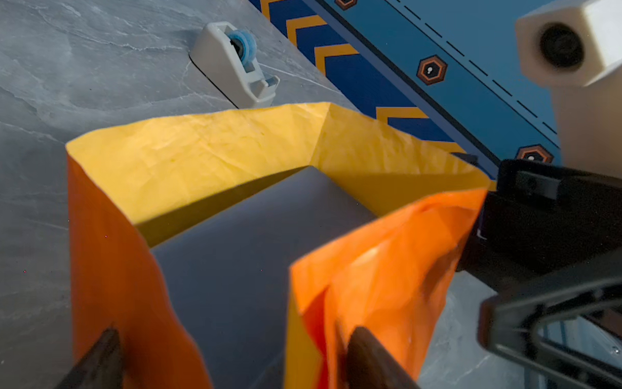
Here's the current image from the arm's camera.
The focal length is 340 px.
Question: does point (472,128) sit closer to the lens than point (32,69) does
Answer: nope

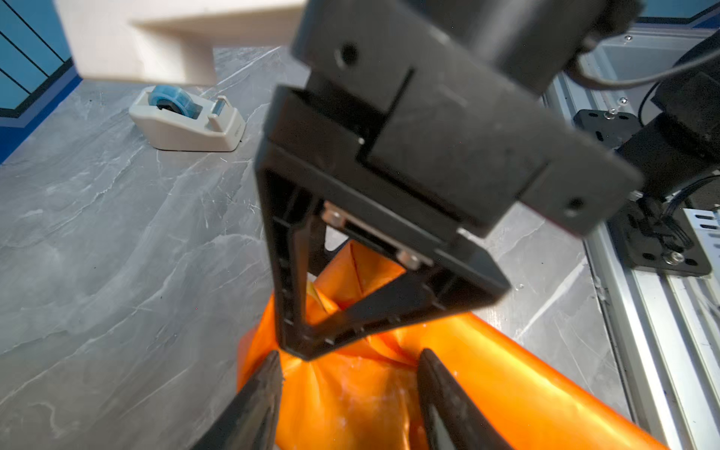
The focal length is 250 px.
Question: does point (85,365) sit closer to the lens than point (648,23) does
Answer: yep

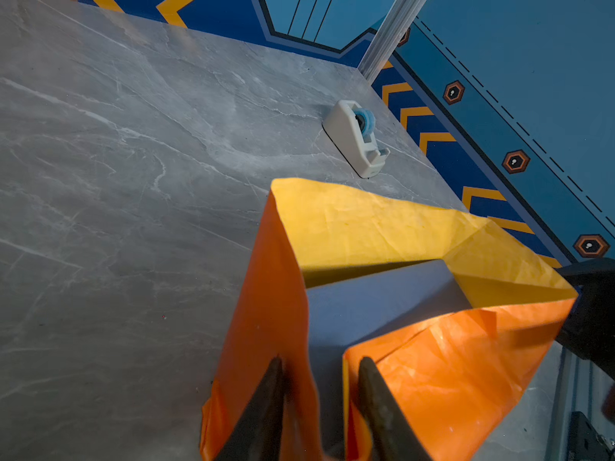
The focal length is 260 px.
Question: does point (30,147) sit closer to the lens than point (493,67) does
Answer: yep

